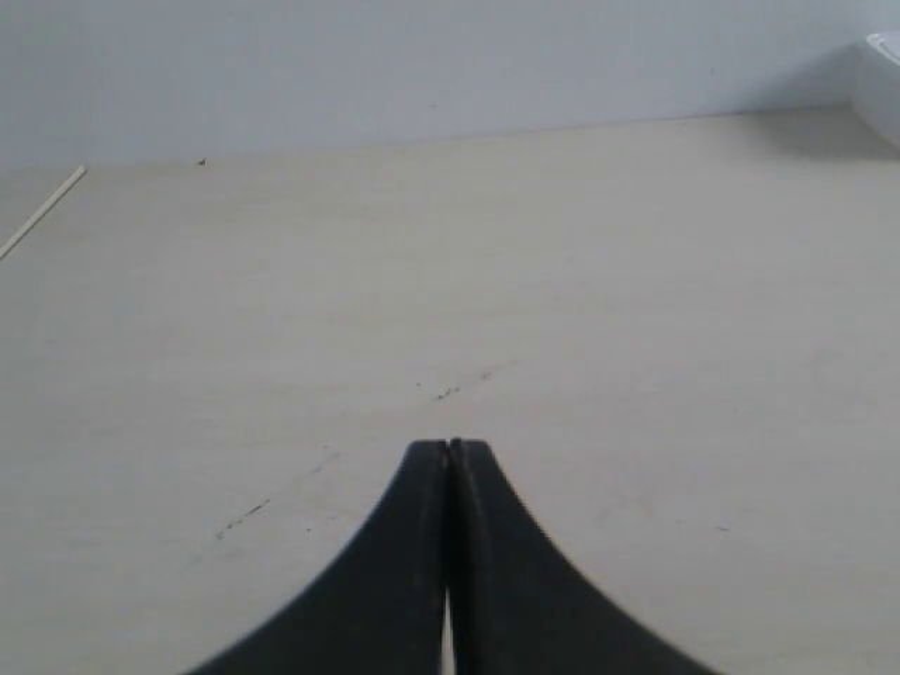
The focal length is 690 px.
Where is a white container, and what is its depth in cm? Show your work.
Pixel: (883, 86)
Opposite edges: (875, 34), (875, 131)
Span in pixels = 131 - 34 = 97 px
Real span ~ 8.4 cm
Distance = focal length * real span / span in pixels = 690 * 8.4 / 97 = 59.8 cm
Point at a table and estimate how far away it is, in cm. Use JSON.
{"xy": [423, 281], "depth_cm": 47.7}
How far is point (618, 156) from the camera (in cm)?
60.9
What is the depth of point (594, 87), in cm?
64.4
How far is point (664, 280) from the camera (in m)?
0.451
